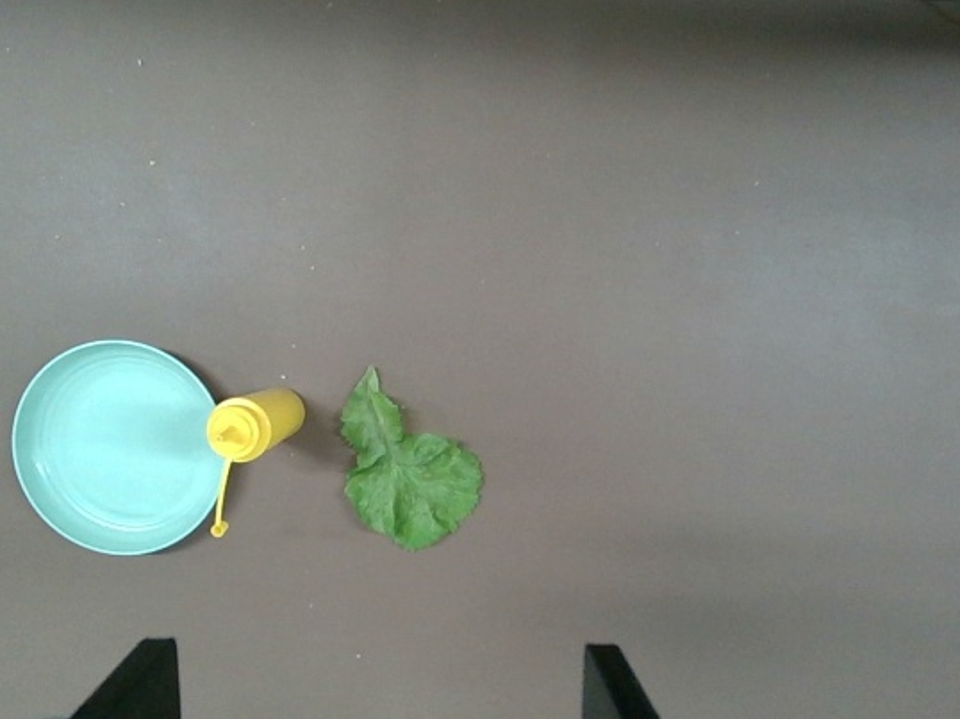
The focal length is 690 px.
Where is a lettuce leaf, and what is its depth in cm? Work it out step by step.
Location: (414, 486)
Endpoints: (343, 423), (459, 523)
Size in the image = √((459 − 343)² + (523 − 423)²) = 153 px
True size ≈ 14.3 cm
Distance from the camera = focal length × true size / size in the image = 690 × 14.3 / 153 = 64.5 cm
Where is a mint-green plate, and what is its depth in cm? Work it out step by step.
Location: (116, 462)
Endpoints: (116, 341), (116, 553)
Size in the image = 553 − 341 = 212 px
True size ≈ 19.7 cm
Distance from the camera = focal length × true size / size in the image = 690 × 19.7 / 212 = 64.1 cm
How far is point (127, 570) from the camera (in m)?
0.664
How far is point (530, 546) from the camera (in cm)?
65.1
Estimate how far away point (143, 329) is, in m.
0.640
